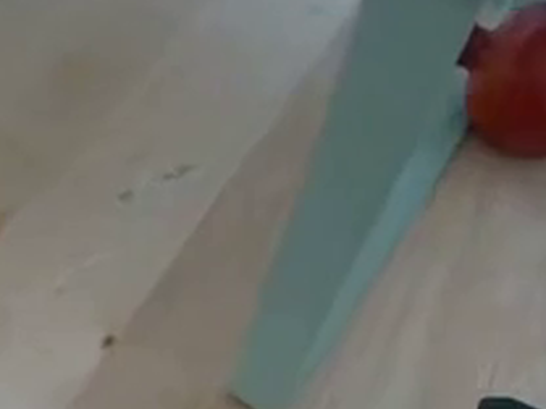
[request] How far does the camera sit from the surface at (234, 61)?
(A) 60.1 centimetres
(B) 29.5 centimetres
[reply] B
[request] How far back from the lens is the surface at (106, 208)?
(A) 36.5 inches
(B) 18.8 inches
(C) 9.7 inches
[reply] C
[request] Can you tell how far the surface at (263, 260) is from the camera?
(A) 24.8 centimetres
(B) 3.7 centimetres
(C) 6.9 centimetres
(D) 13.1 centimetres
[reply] A
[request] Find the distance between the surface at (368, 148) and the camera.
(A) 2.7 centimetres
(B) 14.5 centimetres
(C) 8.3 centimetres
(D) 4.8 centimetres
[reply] B
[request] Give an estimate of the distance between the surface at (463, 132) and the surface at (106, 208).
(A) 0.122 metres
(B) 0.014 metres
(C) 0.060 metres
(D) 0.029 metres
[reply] A
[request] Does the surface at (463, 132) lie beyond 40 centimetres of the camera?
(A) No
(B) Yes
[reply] A
